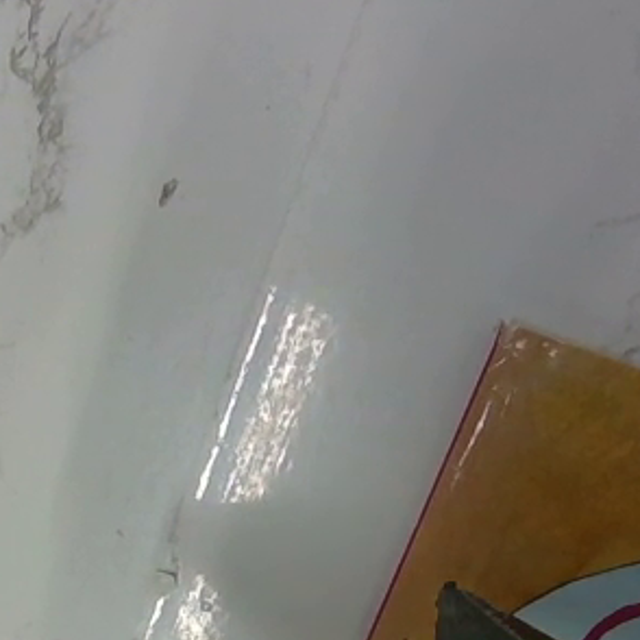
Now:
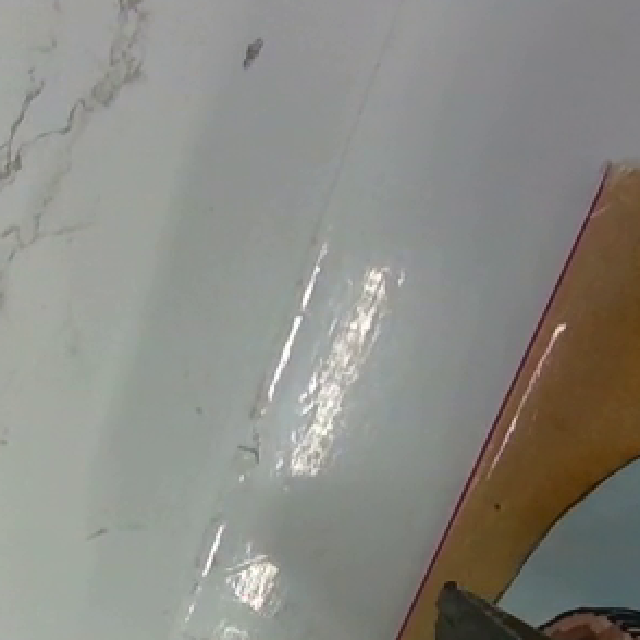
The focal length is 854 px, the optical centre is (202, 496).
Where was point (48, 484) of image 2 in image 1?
out of view
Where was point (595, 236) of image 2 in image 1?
[491, 388]
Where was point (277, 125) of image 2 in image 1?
[192, 262]
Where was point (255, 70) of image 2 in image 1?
[172, 207]
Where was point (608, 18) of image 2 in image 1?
[499, 186]
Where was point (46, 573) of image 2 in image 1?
out of view
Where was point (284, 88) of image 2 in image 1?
[198, 228]
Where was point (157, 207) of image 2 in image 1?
[77, 334]
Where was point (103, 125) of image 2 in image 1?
[23, 250]
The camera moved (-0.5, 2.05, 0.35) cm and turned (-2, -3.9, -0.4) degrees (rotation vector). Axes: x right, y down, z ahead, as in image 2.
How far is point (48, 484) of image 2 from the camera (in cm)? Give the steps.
In image 1: out of view, so can't triangulate
Depth by eye: about 21.4 cm
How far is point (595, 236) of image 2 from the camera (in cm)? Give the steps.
In image 1: (491, 388)
Lens distortion: small
Corrected for the turn = (491, 388) rotated by (2, 3.9, 0.4) degrees = (560, 357)
Parallax in y = 357 - 236 = 121 px
Pixels from centre = 357 - 496 = -139 px
Depth = (focal length * move down - pixels from centre * move ahead) / parallax = (854 * 2.05 - (-139) * 0.35) / 121 = (1750.7 - (-48.65)) / 121 = 1799.35 / 121 = 14.9 cm
